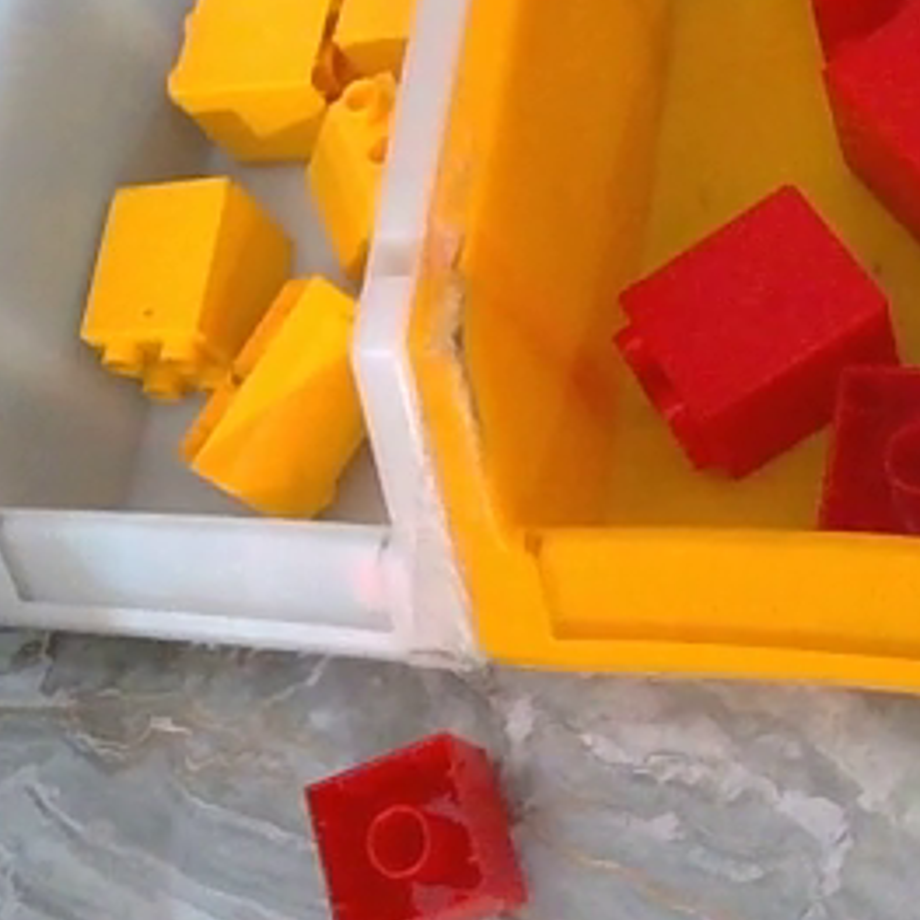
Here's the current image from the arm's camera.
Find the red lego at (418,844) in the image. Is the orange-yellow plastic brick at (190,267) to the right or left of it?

left

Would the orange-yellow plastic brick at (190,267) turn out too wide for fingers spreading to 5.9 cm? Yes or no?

no

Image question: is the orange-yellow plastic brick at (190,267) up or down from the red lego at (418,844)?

up

